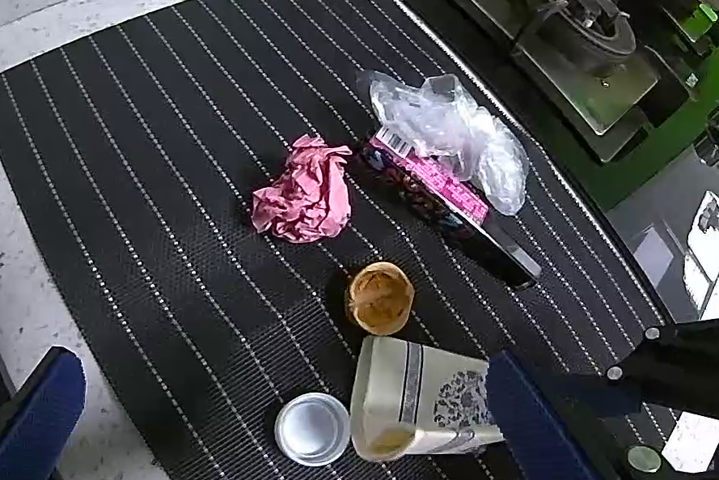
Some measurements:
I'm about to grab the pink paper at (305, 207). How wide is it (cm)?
Approximately 4.0 centimetres.
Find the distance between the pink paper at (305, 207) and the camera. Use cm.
Approximately 21.8 centimetres.
